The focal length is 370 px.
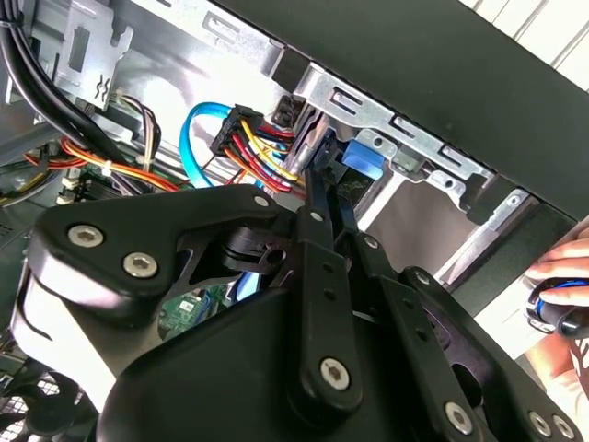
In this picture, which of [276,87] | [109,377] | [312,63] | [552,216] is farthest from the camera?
[276,87]

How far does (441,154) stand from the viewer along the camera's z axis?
13.4 cm

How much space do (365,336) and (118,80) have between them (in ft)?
0.949

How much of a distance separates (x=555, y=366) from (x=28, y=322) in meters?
0.698

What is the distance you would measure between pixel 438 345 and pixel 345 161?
0.083 metres

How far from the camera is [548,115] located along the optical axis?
122 millimetres

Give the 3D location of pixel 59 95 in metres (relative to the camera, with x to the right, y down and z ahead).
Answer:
(-0.118, -0.062, 0.182)

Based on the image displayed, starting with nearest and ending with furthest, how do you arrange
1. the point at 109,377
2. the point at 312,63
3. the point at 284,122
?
1. the point at 109,377
2. the point at 312,63
3. the point at 284,122

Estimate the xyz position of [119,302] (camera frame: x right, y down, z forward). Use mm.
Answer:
(-31, 15, 64)

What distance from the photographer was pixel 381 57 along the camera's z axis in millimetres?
115

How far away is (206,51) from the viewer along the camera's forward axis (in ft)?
0.901

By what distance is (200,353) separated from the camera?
0.207 feet

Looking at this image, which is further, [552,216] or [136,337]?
[552,216]

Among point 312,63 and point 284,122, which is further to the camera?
point 284,122

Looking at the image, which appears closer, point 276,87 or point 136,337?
point 136,337

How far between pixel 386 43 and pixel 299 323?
9.0 centimetres

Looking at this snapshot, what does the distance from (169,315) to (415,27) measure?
0.364m

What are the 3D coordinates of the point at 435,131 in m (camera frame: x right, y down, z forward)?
(0.050, -0.031, 0.126)

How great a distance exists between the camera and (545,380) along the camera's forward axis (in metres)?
0.571

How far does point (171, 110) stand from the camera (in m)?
0.298

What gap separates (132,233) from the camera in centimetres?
7.6

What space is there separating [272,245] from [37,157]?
0.797 ft

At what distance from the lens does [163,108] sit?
298 millimetres
